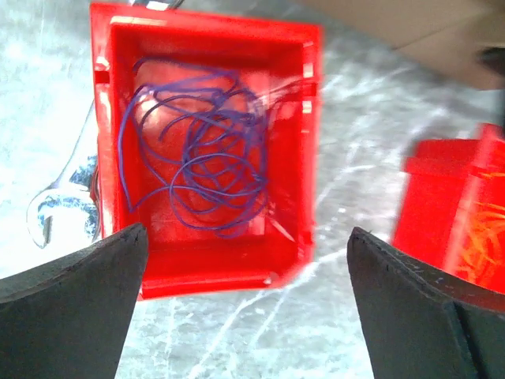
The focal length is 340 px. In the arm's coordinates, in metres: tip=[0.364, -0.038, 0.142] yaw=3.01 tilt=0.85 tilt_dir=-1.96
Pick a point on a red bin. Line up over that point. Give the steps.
Red bin: pixel (495, 207)
Where the gripper would land: (209, 202)
Offset right in the image ≈ 0.256 m
Offset up in the image ≈ -0.006 m
Image right, in the arm's axes = (cos(yaw), sin(yaw)) = (cos(3.01), sin(3.01)) = (-0.991, 0.131)
Image up, in the arm's axes = (-sin(yaw), cos(yaw)) = (-0.131, -0.991)
Move = offset right × image right + offset up × image up = 0.256 × (-0.991, 0.131) + (-0.006) × (-0.131, -0.991) = (-0.253, 0.039) m
Goal = tip + move = (0.364, -0.038) + (-0.253, 0.039) = (0.111, 0.001) m
Length of the move = √((-0.253)² + 0.039²) = 0.256 m
Already lined up (within 0.02 m)? 0.256 ≥ 0.02, so no
